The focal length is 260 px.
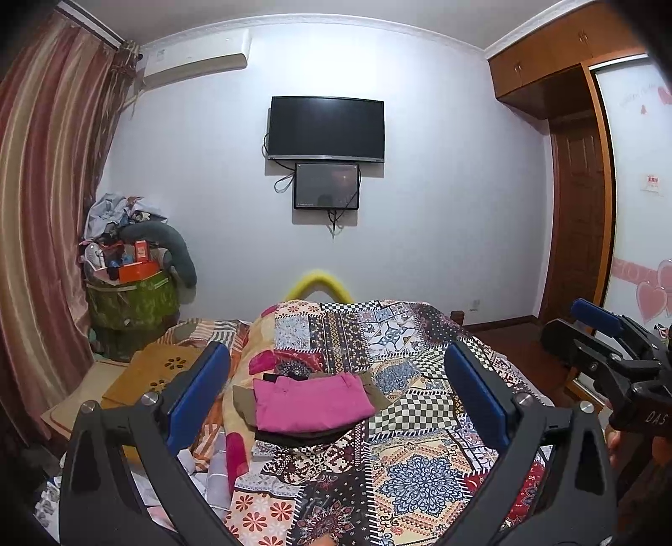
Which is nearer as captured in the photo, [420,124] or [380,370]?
[380,370]

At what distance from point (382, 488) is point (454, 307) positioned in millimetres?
1838

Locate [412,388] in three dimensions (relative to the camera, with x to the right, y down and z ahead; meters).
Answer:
(0.170, 0.267, 0.526)

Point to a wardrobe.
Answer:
(579, 189)

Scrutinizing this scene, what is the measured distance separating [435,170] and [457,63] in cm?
106.2

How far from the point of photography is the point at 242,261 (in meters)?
1.62

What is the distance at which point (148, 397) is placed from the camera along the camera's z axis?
6.5cm

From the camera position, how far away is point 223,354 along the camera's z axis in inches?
4.19

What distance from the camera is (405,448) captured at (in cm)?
37.2

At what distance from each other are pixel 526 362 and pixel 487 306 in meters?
0.64

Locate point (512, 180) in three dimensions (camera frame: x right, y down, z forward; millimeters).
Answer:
(1472, -754, 1711)

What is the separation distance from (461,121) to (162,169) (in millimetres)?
2213

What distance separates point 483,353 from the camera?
69.7 cm

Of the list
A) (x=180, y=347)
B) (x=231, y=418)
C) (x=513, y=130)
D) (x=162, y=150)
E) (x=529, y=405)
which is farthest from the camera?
(x=513, y=130)

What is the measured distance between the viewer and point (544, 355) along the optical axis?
145.1cm

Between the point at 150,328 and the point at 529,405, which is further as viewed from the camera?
the point at 150,328

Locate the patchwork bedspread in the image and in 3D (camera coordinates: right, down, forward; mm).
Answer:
(420, 420), at (174, 313, 457)

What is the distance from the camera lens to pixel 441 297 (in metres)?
1.86

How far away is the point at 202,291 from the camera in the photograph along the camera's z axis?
1624 millimetres
